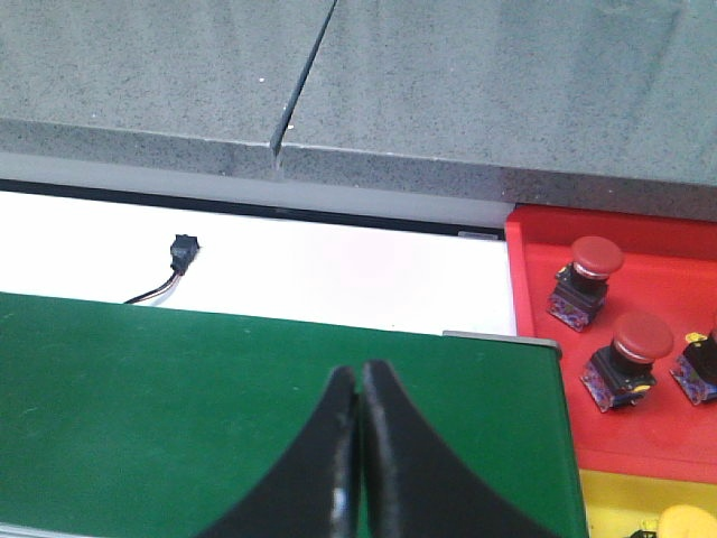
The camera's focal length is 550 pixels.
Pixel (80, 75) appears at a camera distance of 54.1cm.
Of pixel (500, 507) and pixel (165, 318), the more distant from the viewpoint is pixel (165, 318).
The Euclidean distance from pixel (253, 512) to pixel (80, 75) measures 58.2cm.
